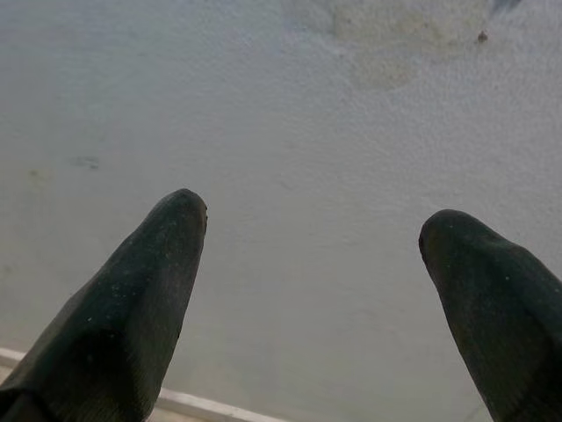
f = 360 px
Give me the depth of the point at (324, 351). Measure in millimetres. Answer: 450 mm
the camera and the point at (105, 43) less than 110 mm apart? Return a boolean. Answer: False
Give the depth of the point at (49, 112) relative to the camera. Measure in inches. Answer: 11.6 in
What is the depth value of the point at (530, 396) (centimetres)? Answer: 6.0 cm
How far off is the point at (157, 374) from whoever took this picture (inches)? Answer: 2.8 in
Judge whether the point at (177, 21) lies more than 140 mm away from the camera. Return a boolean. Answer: True
